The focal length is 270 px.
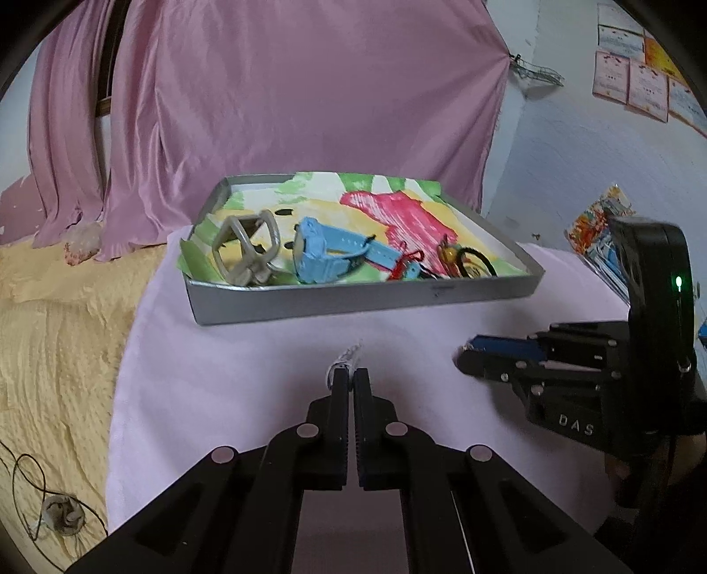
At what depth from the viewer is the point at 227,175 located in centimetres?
75.9

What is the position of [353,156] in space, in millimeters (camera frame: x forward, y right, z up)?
(899, 13, 559)

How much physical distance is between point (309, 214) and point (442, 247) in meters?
0.160

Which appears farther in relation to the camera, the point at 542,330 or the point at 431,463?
the point at 542,330

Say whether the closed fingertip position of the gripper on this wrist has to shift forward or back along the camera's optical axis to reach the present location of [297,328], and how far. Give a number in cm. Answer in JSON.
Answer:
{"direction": "forward", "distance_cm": 5.1}

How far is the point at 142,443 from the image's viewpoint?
0.098 meters

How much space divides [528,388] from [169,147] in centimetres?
97.9

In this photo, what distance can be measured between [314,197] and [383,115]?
2.498ft

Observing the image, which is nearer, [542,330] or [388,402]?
[388,402]

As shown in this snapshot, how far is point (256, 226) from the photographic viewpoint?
0.171 m

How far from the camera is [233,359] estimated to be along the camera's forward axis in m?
0.154

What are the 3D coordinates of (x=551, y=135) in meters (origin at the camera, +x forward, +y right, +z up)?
(0.834, 0.970, 0.829)

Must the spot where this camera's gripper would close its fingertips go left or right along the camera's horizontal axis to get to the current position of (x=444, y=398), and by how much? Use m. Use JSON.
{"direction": "right", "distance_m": 0.060}

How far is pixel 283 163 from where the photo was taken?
0.831 metres

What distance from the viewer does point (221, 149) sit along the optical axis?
70.4cm

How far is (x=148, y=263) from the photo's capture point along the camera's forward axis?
54.5cm

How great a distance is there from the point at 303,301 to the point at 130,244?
72.5 centimetres

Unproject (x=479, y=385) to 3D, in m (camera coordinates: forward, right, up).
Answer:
(0.169, 0.090, -0.054)

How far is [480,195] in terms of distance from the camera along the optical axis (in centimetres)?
113.7

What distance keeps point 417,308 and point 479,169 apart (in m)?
1.210

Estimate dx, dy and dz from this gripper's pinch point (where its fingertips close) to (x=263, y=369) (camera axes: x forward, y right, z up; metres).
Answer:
(0.022, -0.051, -0.002)

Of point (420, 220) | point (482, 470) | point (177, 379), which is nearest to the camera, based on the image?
point (482, 470)

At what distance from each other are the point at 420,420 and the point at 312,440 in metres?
0.093

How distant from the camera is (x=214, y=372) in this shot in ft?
0.470

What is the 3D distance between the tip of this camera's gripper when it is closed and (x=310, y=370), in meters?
0.036

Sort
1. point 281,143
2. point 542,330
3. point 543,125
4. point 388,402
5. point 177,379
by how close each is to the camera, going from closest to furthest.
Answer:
point 388,402 < point 177,379 < point 542,330 < point 281,143 < point 543,125
